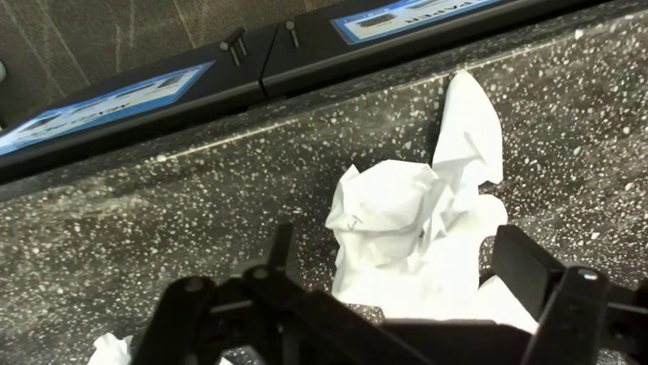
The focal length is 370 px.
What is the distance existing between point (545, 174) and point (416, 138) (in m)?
0.083

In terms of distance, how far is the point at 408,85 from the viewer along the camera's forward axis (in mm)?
186

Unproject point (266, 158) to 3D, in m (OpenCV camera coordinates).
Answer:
(-0.032, -0.014, 0.198)

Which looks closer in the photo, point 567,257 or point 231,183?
point 231,183

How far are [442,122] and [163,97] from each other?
332 mm

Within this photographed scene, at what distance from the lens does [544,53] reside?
7.19 inches

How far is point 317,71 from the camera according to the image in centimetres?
35.2

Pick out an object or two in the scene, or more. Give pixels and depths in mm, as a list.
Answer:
- crumpled paper (390,203): 186 mm

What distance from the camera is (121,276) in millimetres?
229

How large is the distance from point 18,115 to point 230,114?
38.52 inches

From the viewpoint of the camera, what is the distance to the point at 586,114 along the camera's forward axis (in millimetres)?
200

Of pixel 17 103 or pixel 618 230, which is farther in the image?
pixel 17 103

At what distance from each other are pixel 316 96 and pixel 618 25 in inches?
5.96

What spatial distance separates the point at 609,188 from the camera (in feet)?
0.735

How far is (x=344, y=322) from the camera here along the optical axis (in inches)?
3.34

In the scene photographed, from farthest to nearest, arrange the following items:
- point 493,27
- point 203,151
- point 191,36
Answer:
point 191,36, point 493,27, point 203,151

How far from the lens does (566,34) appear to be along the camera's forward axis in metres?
0.181

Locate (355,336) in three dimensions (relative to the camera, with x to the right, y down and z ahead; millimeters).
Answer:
(6, 33, 80)
